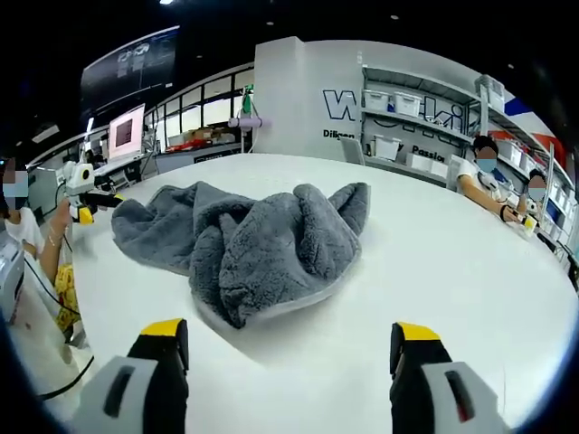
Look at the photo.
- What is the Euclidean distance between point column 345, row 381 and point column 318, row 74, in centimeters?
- Around 300.9 centimeters
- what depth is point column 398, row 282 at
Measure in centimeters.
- Around 20.0 centimeters
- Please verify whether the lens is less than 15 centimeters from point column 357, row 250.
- No
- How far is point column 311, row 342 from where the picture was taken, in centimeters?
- Around 14.0 centimeters
